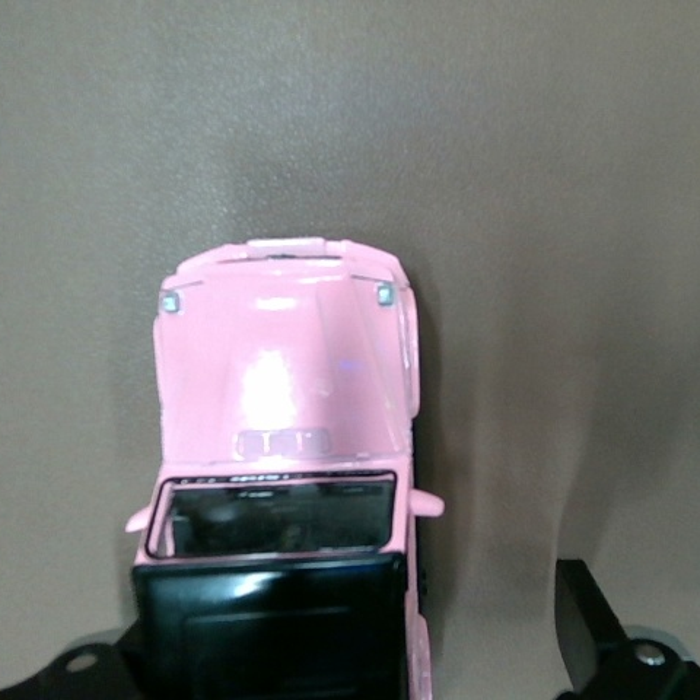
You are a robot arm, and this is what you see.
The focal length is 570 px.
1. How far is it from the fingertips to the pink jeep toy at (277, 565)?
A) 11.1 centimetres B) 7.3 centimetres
B) 7.3 centimetres
